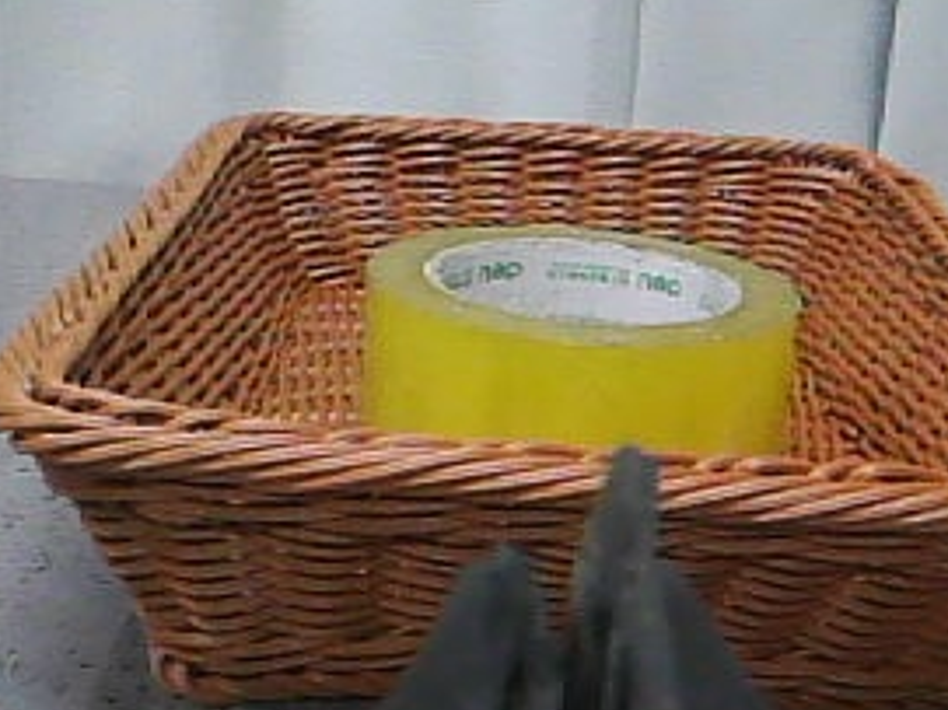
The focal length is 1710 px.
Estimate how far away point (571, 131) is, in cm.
62.2
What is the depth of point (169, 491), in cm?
30.8
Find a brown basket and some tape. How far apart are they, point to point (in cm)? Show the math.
Brown basket: pixel (876, 575), depth: about 32.0 cm
Tape: pixel (540, 330), depth: about 39.0 cm
Gap in the image plane: about 7.8 cm
Depth gap = 39.0 - 32.0 = 7.0 cm
Total distance = sqrt(gap in the image plane^2 + depth gap^2) = sqrt(7.8^2 + 7.0^2) = 10.5 cm
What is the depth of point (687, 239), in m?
0.627
